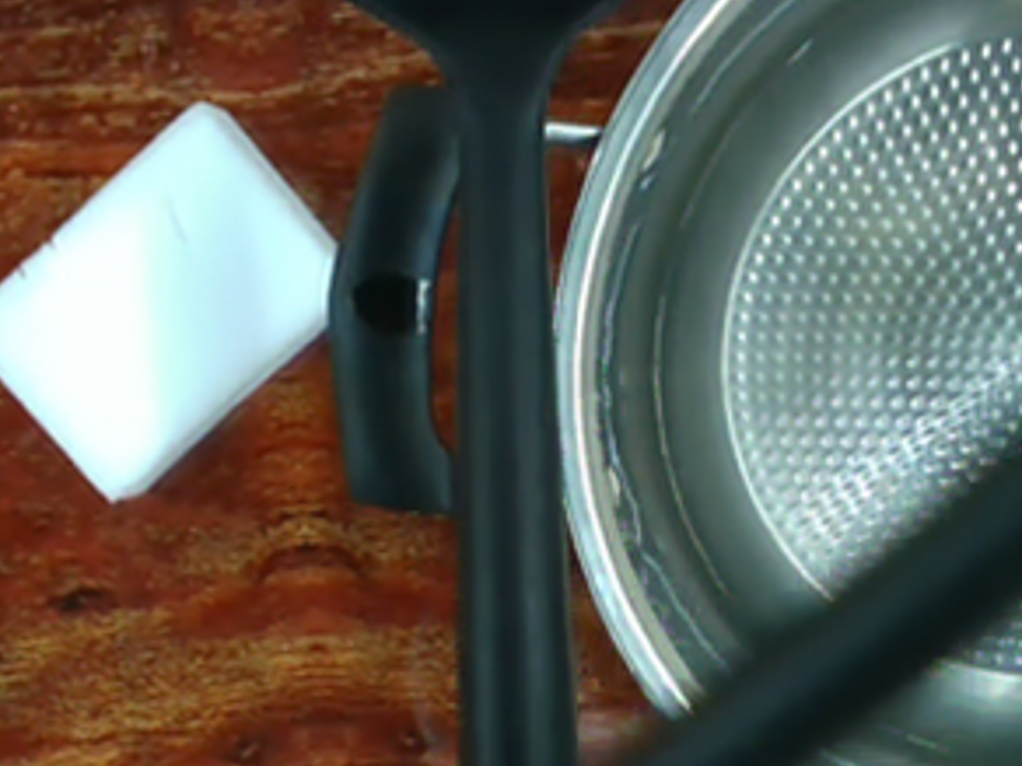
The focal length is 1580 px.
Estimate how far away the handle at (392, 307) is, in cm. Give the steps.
True span ≈ 10.2 cm
Edge pixels: (390, 508), (395, 88)
Apparent span = √((395 - 390)² + (508 - 88)²) = 420 px
Depth = focal length × true span / apparent span = 1580 × 10.2 / 420 = 38.4 cm
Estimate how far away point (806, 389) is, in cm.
47.4
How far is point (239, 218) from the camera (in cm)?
46.1
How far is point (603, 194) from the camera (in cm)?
38.6
